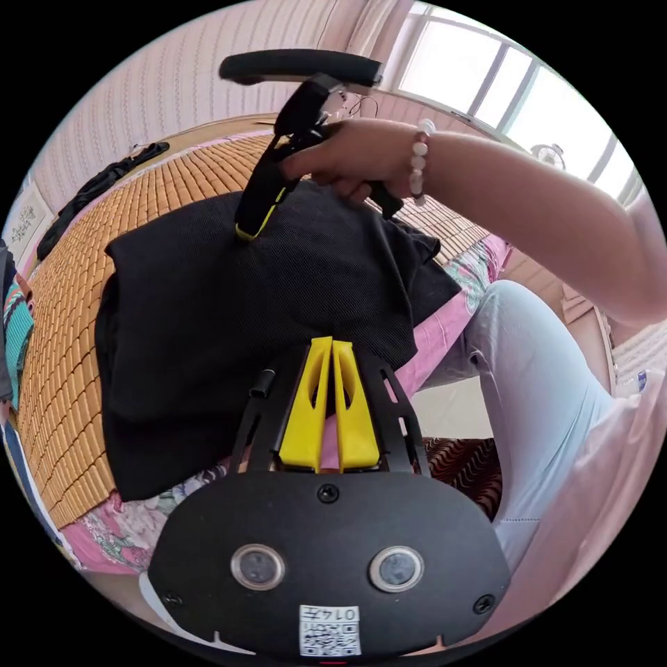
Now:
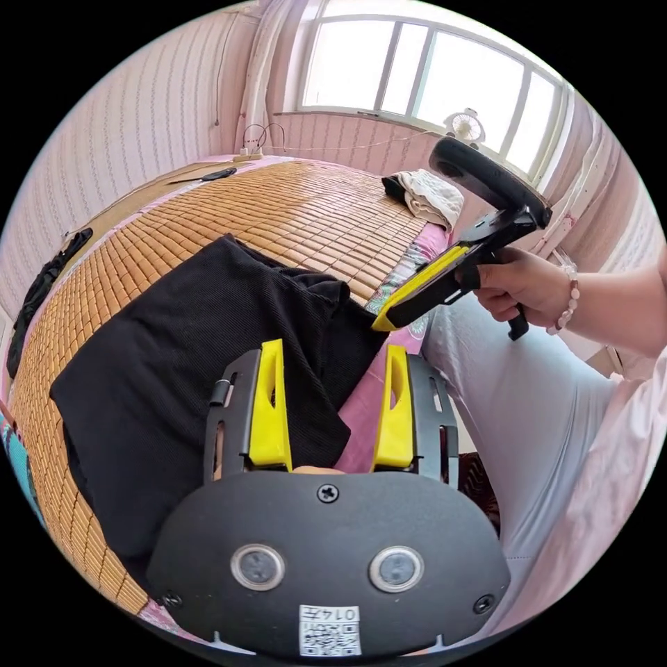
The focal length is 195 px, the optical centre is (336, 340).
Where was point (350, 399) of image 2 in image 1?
[416, 327]
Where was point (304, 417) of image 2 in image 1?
[384, 322]
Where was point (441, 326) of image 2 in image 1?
[488, 312]
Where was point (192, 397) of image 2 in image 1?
[285, 276]
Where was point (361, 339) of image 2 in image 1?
[435, 286]
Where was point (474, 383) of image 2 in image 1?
[507, 362]
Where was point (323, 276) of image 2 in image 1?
[415, 230]
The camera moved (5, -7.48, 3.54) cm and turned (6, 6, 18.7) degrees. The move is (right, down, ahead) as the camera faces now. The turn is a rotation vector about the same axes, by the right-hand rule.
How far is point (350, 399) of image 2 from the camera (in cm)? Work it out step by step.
Same point in image 1: (416, 327)
Lens distortion: small
Corrected for the turn = (416, 327) rotated by (-6, -6, -18.7) degrees = (388, 327)
Shift in y = 327 - 399 = -72 px
Pixels from centre = 327 - 340 = -13 px
Depth = (focal length · move down - pixels from centre · move ahead) / shift = (195 · (-7.48) - (-13) · 3.54) / (-72) = (-1458.6 - (-46.02)) / (-72) = -1412.58 / (-72) = 19.6 cm
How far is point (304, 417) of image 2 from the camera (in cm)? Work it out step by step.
Same point in image 1: (384, 322)
Lens distortion: small
Corrected for the turn = (384, 322) rotated by (-6, -6, -18.7) degrees = (358, 331)
Shift in y = 331 - 417 = -86 px
Pixels from centre = 331 - 340 = -9 px
Depth = (focal length · move down - pixels from centre · move ahead) / shift = (195 · (-7.48) - (-9) · 3.54) / (-86) = (-1458.6 - (-31.86)) / (-86) = -1426.74 / (-86) = 16.6 cm
